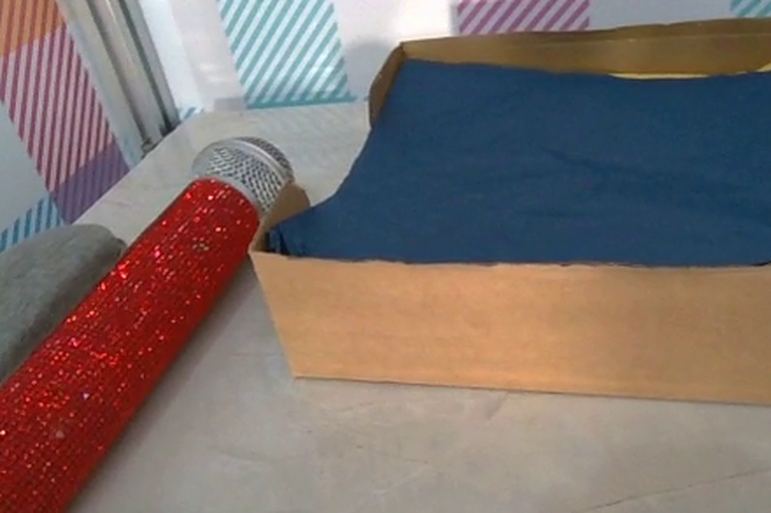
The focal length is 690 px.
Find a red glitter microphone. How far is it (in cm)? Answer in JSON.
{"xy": [23, 456], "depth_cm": 20.2}
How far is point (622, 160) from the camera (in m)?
0.29
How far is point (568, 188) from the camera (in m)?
0.28
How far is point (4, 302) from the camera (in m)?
0.26
